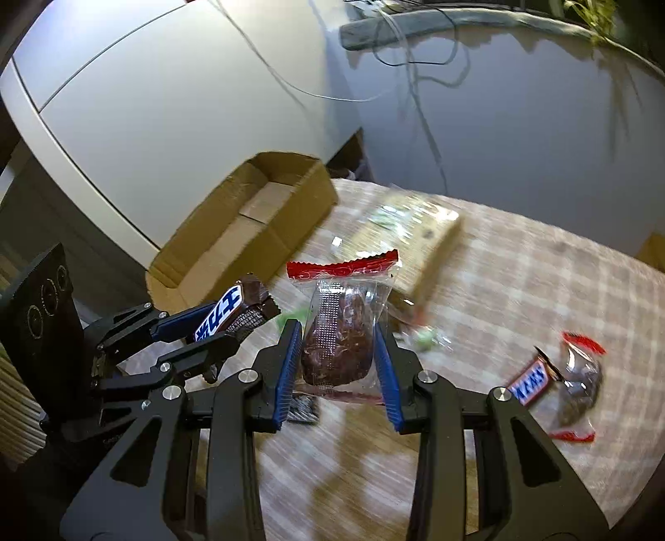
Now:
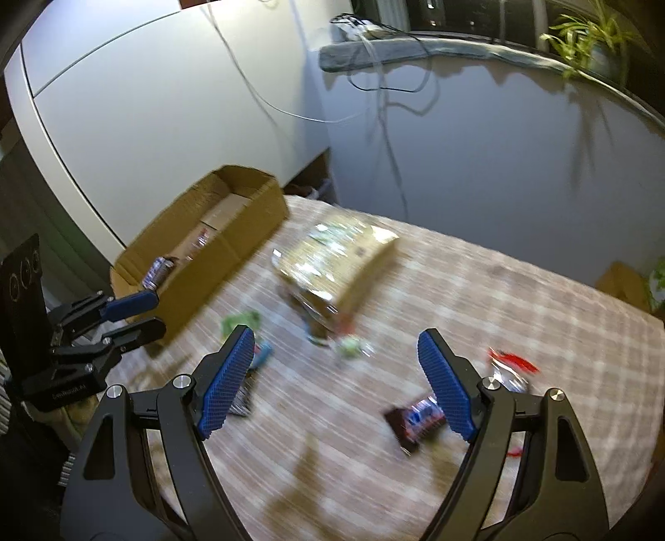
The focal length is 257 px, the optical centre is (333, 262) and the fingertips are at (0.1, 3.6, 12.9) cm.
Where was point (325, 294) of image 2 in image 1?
[397, 283]
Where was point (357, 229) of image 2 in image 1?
[422, 209]
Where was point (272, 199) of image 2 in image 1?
[319, 183]
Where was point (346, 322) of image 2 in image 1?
[420, 312]
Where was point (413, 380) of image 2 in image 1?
[491, 370]
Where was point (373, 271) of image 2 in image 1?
[443, 254]
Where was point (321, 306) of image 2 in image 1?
[394, 297]
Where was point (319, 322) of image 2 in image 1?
[391, 314]
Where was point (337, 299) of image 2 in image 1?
[410, 288]
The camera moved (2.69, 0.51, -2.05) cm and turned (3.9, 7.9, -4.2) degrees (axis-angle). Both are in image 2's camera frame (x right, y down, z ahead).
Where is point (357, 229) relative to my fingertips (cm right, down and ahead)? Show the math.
In image 1: (422, 209)
Lens distortion: too large to triangulate
Estimated depth ≈ 24.3 cm
Right of the camera = (x − centre x) × depth / focal length = (357 − 333) × 24.3 / 257 = 2.3 cm
Down from the camera = (y − centre y) × depth / focal length = (229 − 262) × 24.3 / 257 = -3.1 cm
Offset = (right, down, depth) − fingertips = (2.3, -3.1, 24.3) − (0.1, 3.6, 12.9) = (2.2, -6.7, 11.4) cm
Between the fingers? no
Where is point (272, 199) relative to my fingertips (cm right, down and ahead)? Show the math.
In image 1: (319, 183)
Lens distortion: too large to triangulate
Estimated depth ≈ 31.1 cm
Right of the camera ≈ -7.8 cm
Down from the camera ≈ -8.0 cm
Offset = (right, down, depth) − fingertips = (-7.8, -8.0, 31.1) − (0.1, 3.6, 12.9) = (-7.9, -11.6, 18.2) cm
Between the fingers? no
